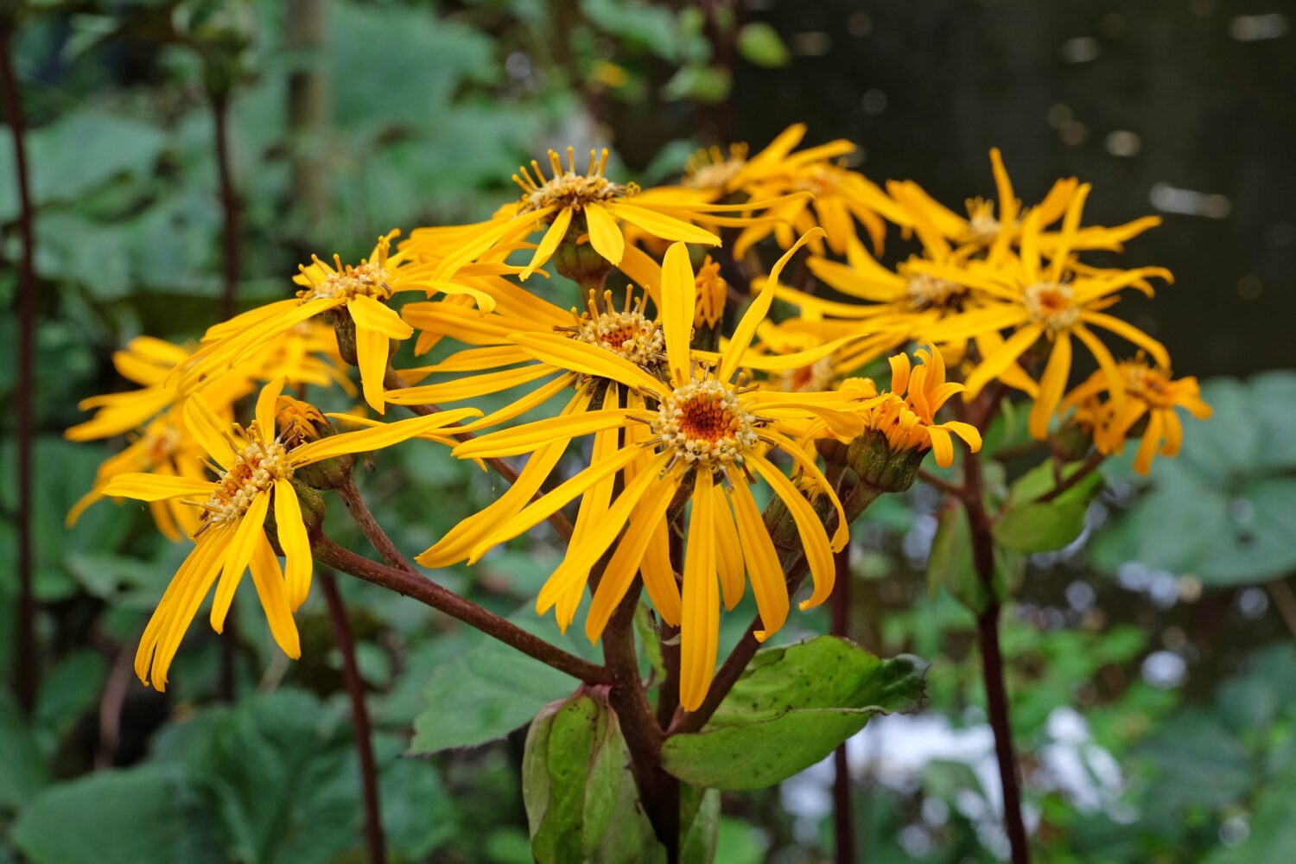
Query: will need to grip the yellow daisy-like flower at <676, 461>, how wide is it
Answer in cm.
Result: Somewhere near 7.6 centimeters.
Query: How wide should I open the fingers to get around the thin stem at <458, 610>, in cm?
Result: 0.3 centimeters wide.
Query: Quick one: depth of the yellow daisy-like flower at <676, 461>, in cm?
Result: 26.3 centimeters, roughly.
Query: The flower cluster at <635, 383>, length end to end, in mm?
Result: around 201 millimeters
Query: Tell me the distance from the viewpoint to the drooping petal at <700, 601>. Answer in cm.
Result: I'd estimate 25.3 centimeters.
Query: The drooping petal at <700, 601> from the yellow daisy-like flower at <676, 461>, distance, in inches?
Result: ~1.0 inches
